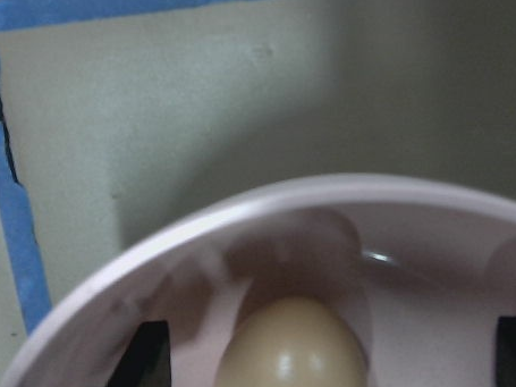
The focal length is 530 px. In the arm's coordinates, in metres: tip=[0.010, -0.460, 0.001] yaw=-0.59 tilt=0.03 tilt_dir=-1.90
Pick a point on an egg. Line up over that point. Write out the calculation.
Egg: pixel (292, 358)
Going straight down, the gripper lands at: (328, 333)
Gap right in the image ≈ -0.011 m
Gap up in the image ≈ 0.007 m (measured in the arm's xy plane; from this camera angle, the point appears below the landing spot)
Image right, in the arm's axes = (cos(yaw), sin(yaw)) = (cos(-0.59), sin(-0.59)) = (0.831, -0.556)
Image up, in the arm's axes = (-sin(yaw), cos(yaw)) = (0.556, 0.831)
Move = gap right · image right + gap up · image up = -0.011 · (0.831, -0.556) + 0.007 · (0.556, 0.831) = (-0.005, 0.012) m
New position = tip + move = (0.010, -0.460) + (-0.005, 0.012) = (0.005, -0.448) m
Length of the move = √((-0.005)² + 0.012²) = 0.013 m
Already lined up (within 0.02 m)? 0.013 < 0.02, so yes
